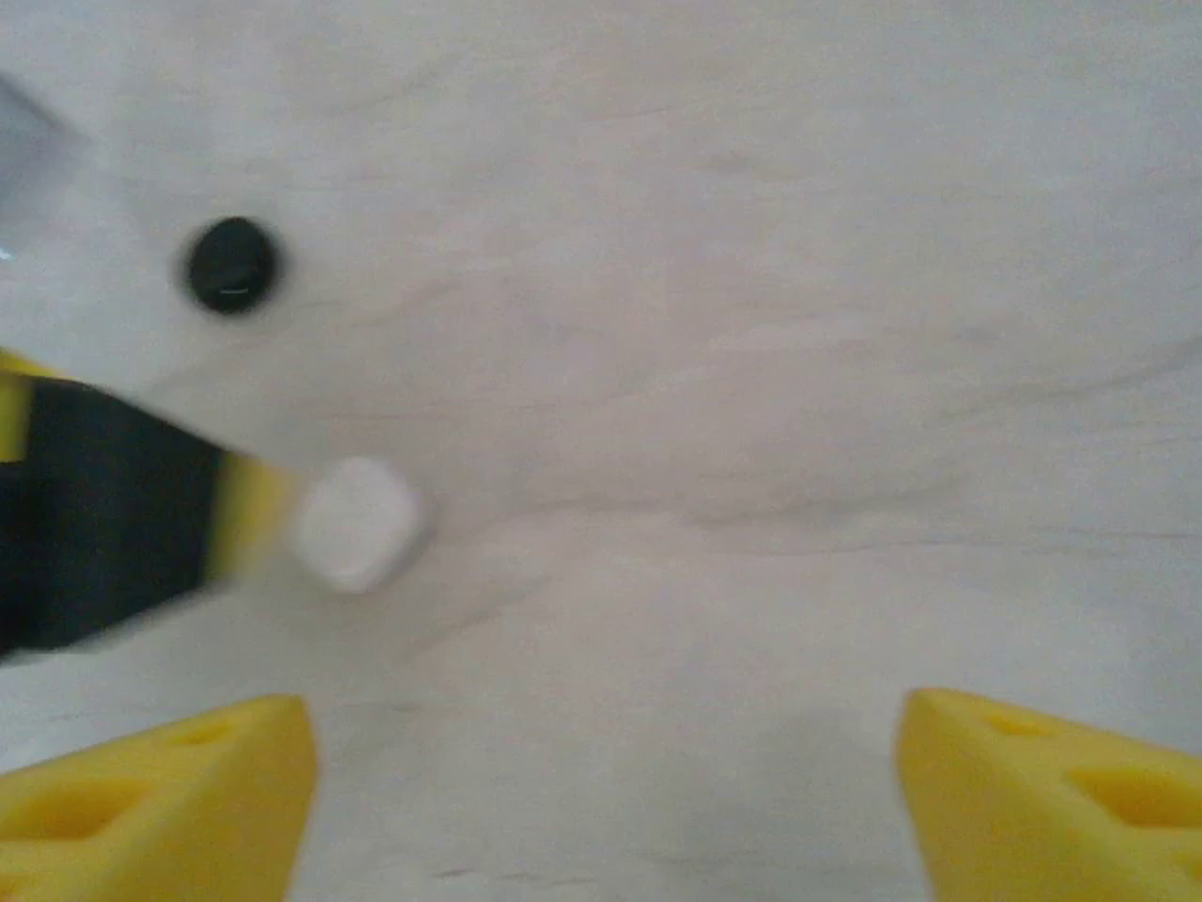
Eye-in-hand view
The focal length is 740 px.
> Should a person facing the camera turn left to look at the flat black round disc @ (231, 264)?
No
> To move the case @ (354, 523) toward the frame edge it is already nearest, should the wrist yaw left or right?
Right
